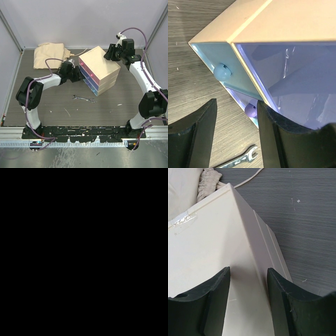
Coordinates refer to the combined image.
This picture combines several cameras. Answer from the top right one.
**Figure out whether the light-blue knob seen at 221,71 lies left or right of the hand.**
left

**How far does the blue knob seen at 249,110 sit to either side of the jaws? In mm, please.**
16 mm to the right

